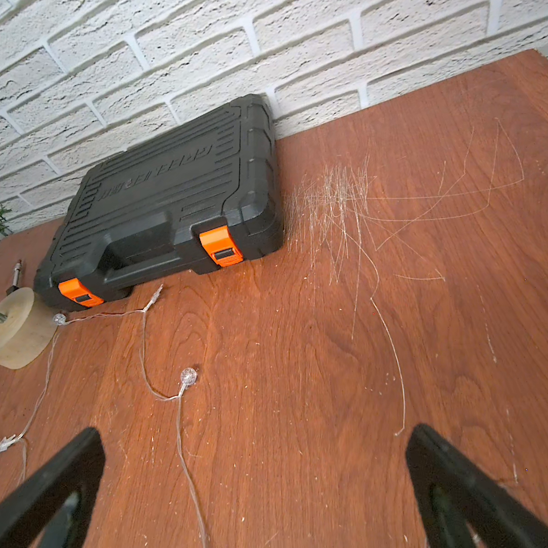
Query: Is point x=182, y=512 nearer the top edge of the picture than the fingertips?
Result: no
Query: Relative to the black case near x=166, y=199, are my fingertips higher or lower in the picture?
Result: lower
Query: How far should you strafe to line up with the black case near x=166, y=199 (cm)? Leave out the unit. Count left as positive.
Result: 12.3
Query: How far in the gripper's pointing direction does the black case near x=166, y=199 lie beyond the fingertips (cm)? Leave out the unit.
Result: 33.9
